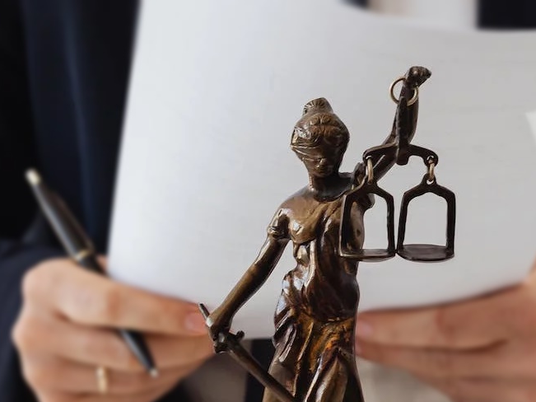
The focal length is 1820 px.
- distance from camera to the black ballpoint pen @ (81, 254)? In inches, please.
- Estimated at 37.2 in.
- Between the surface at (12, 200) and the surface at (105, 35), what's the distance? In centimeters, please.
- Looks like 22.2 cm.
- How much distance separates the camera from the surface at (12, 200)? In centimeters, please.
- Close to 135.6 cm.
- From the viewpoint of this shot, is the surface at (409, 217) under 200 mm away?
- No
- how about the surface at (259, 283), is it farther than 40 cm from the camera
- Yes
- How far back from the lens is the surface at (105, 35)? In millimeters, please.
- Roughly 1165 mm from the viewpoint.
